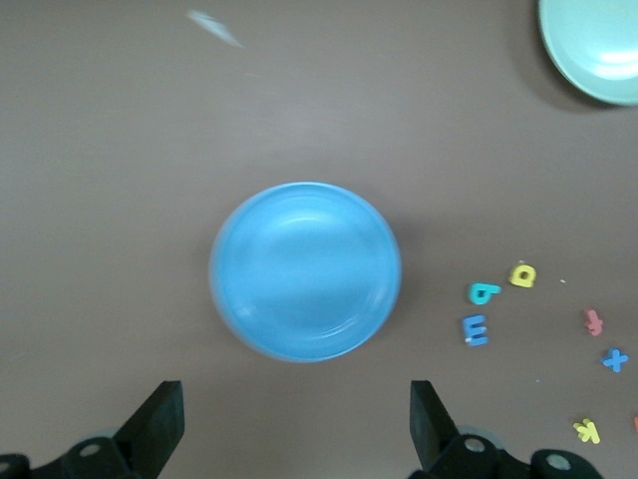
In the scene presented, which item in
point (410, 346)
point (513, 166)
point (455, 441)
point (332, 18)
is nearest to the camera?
point (455, 441)

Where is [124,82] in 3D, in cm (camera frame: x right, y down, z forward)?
(-20.5, -16.7, 39.6)

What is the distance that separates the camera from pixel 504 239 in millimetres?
440

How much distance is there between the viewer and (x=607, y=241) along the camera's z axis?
44.5cm

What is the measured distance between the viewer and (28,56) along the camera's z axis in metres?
0.388

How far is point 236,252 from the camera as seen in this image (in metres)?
0.416

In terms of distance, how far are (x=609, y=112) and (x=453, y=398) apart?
1.219ft

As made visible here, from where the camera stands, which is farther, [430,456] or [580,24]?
[580,24]

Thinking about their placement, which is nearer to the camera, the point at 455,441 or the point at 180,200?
the point at 455,441

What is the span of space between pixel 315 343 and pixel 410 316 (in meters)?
0.115

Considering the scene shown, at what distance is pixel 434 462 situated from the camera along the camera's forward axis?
10.6 cm

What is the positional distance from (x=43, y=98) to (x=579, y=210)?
23.39 inches

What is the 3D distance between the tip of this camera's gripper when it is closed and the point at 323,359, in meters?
0.276

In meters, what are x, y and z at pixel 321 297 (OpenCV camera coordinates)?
(-0.001, 0.060, 0.432)

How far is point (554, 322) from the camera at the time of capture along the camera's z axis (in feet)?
1.509

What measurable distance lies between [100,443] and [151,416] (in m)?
0.017

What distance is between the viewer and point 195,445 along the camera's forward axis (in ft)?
1.536

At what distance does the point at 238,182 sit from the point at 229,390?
9.65 inches

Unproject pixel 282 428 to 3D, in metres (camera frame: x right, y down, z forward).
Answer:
(-0.048, 0.225, 0.468)

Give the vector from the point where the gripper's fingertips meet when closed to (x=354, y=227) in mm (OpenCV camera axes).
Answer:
(45, -80, 252)

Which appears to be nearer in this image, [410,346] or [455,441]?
[455,441]

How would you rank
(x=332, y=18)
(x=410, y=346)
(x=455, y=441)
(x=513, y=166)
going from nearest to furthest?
(x=455, y=441), (x=332, y=18), (x=513, y=166), (x=410, y=346)

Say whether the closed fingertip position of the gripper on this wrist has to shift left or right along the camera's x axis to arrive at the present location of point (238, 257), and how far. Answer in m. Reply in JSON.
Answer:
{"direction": "left", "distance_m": 0.080}

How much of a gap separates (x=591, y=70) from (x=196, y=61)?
0.414 metres

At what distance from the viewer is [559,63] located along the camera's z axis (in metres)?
0.392

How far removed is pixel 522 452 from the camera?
0.488 metres

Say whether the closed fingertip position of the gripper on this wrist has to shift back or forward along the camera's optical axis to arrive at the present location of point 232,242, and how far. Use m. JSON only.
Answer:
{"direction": "forward", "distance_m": 0.248}
